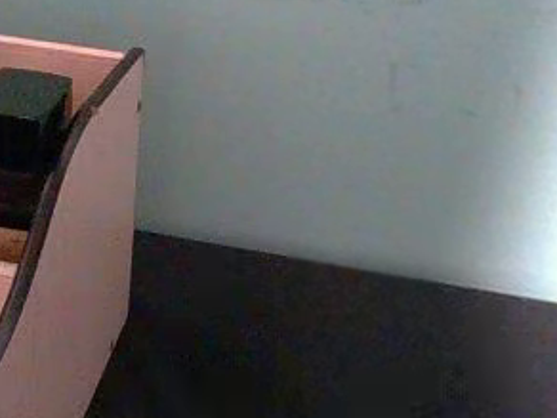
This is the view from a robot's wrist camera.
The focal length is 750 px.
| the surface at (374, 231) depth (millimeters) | 442 |
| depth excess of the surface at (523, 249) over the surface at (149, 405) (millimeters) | 124 |
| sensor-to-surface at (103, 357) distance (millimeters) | 326 |
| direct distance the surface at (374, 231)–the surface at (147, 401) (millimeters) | 180 |
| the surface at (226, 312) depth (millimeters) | 381 |
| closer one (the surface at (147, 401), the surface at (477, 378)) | surface at (147, 401) |
